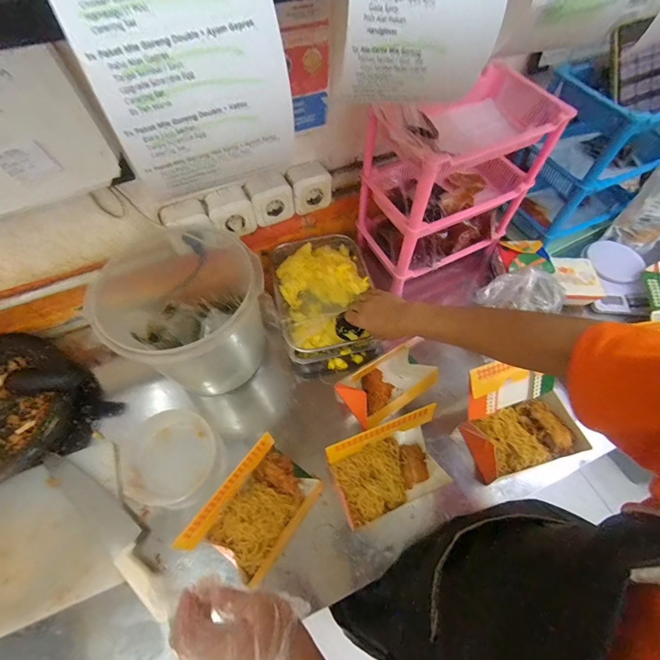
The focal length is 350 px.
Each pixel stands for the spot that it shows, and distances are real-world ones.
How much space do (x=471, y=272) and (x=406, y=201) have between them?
26.1cm

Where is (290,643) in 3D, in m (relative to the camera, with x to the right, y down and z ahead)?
(-0.041, 0.326, 0.362)

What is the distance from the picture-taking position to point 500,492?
2.017ft

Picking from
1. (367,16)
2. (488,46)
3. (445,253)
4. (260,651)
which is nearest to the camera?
(367,16)

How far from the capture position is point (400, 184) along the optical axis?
0.71m

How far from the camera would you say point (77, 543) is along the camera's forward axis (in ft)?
1.83

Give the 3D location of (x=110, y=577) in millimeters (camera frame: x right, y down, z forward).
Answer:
(-339, 381, 537)

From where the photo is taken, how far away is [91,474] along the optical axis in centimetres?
61.1

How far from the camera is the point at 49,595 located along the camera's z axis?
0.53m

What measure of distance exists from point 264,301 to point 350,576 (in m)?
0.50

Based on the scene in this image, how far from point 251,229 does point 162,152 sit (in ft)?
1.78

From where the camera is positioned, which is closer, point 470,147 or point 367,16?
point 367,16

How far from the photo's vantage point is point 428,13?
164mm

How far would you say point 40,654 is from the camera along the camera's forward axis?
500mm

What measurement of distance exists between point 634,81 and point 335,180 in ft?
1.82

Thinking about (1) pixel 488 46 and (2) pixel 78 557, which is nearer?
(1) pixel 488 46

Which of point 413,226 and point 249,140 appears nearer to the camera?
point 249,140

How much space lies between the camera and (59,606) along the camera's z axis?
1.697 feet

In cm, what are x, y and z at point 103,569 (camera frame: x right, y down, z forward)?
(-35.4, 37.3, 54.3)

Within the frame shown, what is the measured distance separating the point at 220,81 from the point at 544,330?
41.1 centimetres

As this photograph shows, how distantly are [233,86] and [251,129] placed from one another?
20 millimetres

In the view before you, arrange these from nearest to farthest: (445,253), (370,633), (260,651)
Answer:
(260,651) → (370,633) → (445,253)

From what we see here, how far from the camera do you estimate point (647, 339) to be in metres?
0.32
